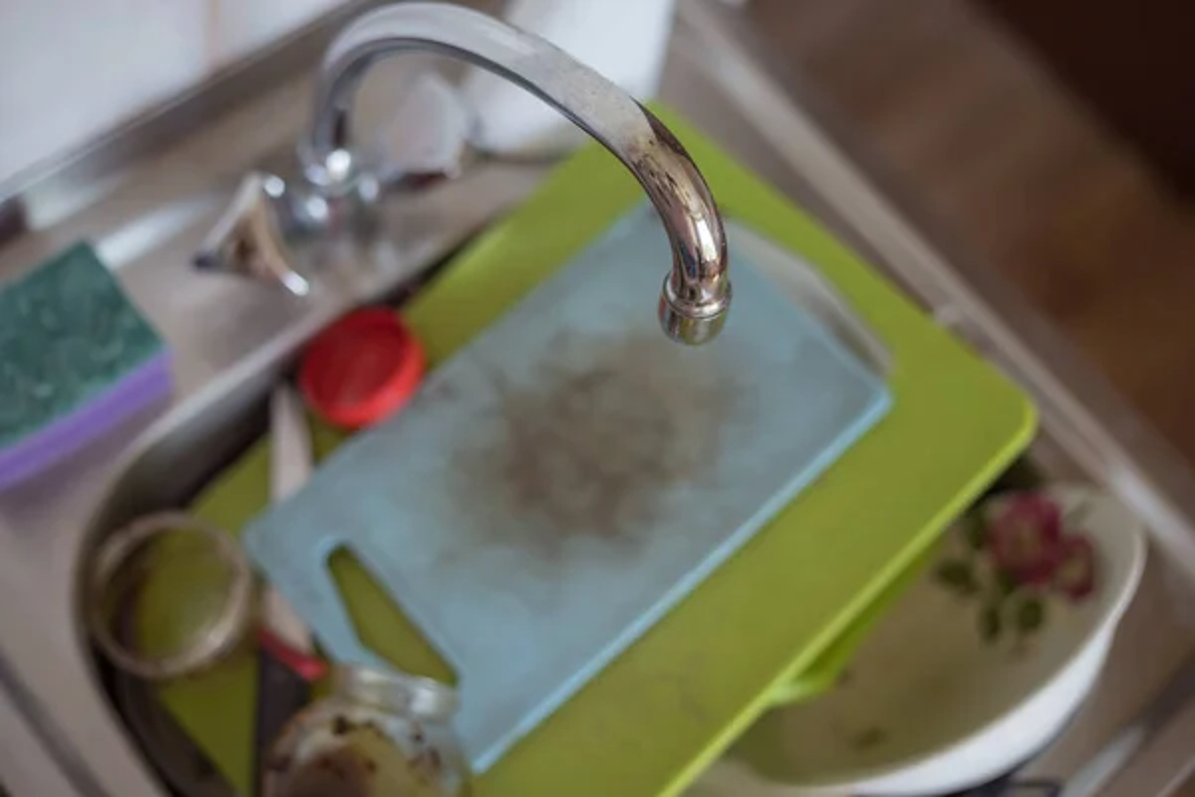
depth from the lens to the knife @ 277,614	0.967 metres
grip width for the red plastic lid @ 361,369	0.057 metres
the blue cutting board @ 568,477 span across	0.148 metres
